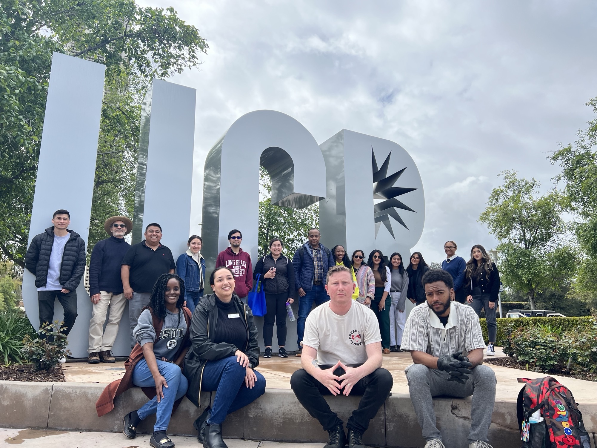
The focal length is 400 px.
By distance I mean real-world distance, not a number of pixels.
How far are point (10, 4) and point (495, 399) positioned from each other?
12727 mm

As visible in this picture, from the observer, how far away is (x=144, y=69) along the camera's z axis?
44.9 feet

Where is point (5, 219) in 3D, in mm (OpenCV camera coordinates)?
(-7855, -132, 10656)

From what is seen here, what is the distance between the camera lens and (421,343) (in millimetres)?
3012

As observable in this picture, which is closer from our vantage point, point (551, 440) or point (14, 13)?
point (551, 440)

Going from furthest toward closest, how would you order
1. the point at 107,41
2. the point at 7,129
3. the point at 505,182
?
the point at 505,182
the point at 107,41
the point at 7,129

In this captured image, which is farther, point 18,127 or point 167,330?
point 18,127

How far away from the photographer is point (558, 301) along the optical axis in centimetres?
3225

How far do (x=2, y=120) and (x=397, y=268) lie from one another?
8.12 meters

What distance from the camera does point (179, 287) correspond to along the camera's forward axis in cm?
349

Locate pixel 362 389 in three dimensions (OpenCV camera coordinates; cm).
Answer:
(48, 125, 302)

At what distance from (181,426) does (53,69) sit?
16.7ft

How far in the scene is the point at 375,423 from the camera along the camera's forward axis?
3.09m

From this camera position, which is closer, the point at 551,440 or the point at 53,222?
the point at 551,440

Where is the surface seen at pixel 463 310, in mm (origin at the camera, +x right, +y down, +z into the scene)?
(1263, 658, 3041)

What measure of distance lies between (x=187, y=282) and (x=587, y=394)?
4616mm

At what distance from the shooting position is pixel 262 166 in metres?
7.77

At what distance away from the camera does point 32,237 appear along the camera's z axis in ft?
16.4

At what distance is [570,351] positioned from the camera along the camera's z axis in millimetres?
4875

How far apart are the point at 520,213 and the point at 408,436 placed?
26.6 meters

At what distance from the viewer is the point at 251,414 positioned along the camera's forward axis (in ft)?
10.5

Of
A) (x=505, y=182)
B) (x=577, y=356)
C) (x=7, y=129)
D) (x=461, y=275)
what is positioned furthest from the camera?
(x=505, y=182)

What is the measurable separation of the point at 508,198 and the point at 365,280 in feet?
81.6
